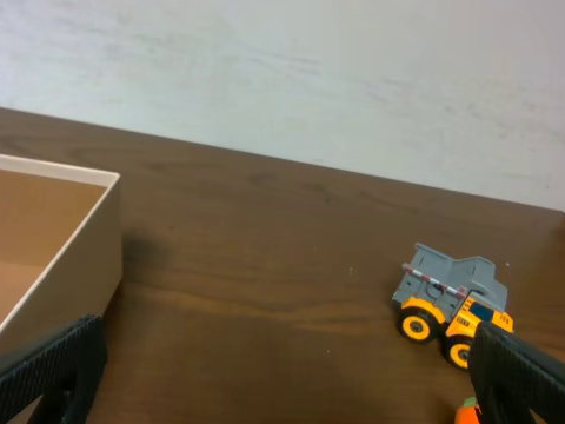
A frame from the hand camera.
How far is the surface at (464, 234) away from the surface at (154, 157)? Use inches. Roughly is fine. Around 17 in
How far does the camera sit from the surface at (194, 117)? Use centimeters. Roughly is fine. Around 58 cm
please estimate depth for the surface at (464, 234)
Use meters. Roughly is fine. Around 0.52 m
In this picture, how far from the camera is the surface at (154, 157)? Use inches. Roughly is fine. Around 21 in
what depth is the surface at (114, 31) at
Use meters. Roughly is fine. Around 0.51 m
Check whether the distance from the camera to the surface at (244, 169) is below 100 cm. Yes
